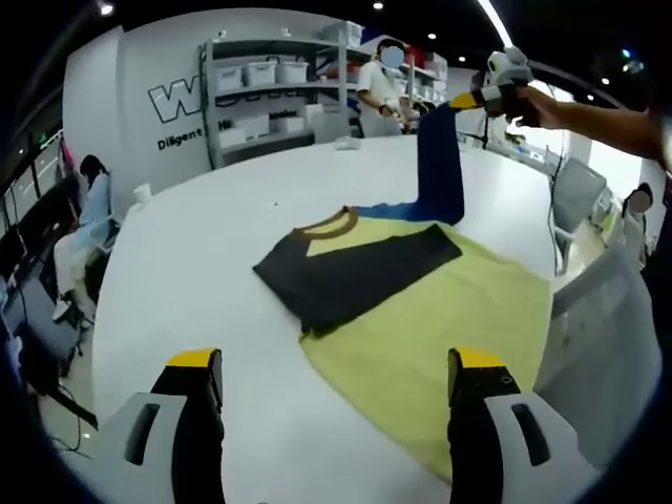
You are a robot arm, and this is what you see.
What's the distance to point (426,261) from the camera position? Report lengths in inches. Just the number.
13.1

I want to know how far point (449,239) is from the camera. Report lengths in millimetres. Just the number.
377

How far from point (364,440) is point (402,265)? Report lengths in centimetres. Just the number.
24.5

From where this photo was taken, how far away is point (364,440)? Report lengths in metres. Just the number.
0.143

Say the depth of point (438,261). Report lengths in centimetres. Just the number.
33.2

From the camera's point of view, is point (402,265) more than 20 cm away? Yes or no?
Yes

